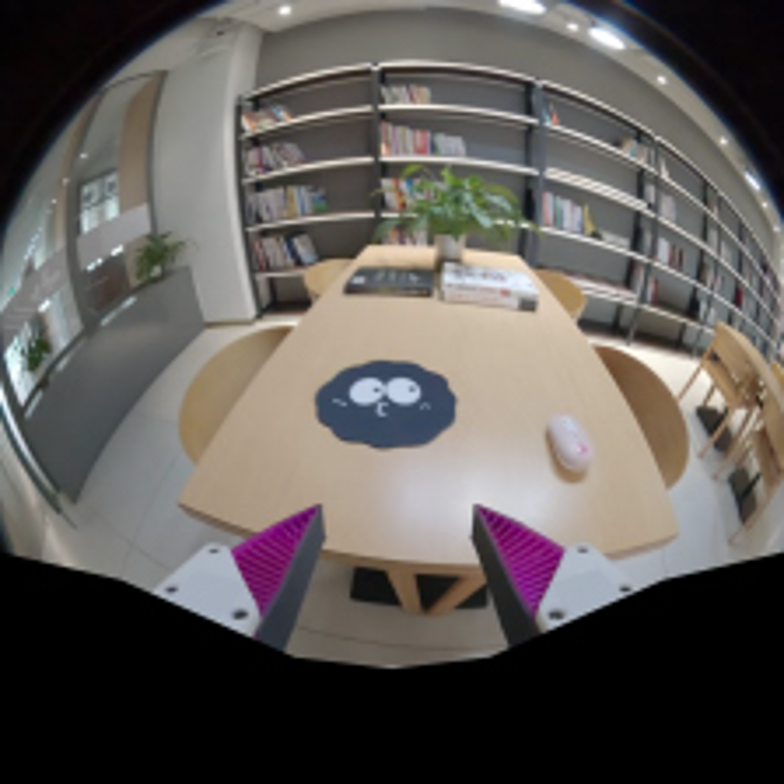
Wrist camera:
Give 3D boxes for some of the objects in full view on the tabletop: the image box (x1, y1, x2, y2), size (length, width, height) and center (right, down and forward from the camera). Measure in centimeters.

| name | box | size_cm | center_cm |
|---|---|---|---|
| white computer mouse | [546, 416, 595, 472] | [8.5, 4.9, 3.6] | [24.3, 7.4, 36.9] |

